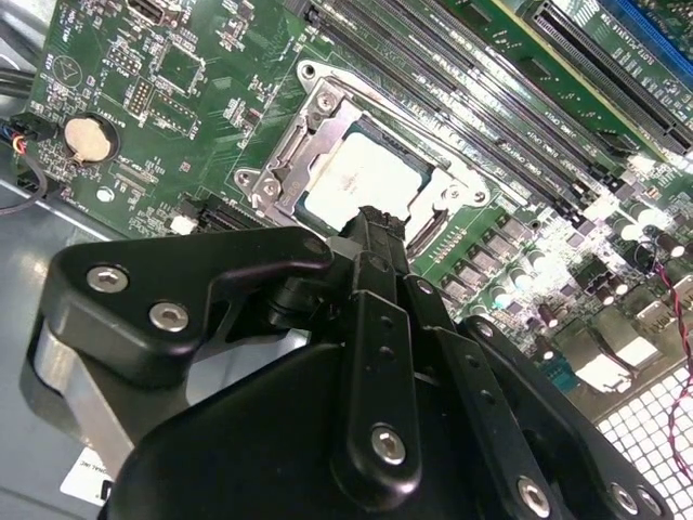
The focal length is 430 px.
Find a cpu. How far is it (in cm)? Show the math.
Position in the image: (352, 174)
Edges: (324, 167), (405, 217)
Size in the image = sqrt((405 - 324)^2 + (217 - 167)^2) = 95 px
Physical size ≈ 4.3 cm
Distance = focal length * physical size / size in the image = 430 * 4.3 / 95 = 19.5 cm
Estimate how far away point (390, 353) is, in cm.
8.3
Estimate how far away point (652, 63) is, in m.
0.169
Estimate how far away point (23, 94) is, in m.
0.194
